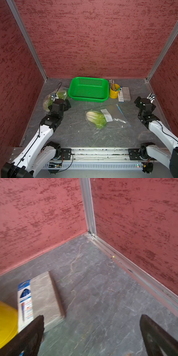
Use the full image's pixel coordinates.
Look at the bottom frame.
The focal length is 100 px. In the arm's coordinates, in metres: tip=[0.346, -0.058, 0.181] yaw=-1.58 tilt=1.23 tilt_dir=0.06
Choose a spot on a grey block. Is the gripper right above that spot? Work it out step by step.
Grey block: pixel (45, 293)
Going straight down, the gripper lands at: (105, 347)
Offset right in the picture ≈ -0.156 m
Offset up in the picture ≈ 0.112 m
Picture right, in the arm's axes = (cos(yaw), sin(yaw)) = (cos(-1.58), sin(-1.58)) = (-0.009, -1.000)
Picture up, in the arm's axes = (-sin(yaw), cos(yaw)) = (1.000, -0.009)
Move = offset right × picture right + offset up × picture up = -0.156 × (-0.009, -1.000) + 0.112 × (1.000, -0.009) = (0.113, 0.155) m
Target = tip + move = (0.346, -0.058) + (0.113, 0.155) = (0.459, 0.097) m
Length of the move = √(0.113² + 0.155²) = 0.192 m
Lined up (within 0.02 m)? 0.192 ≥ 0.02, so no
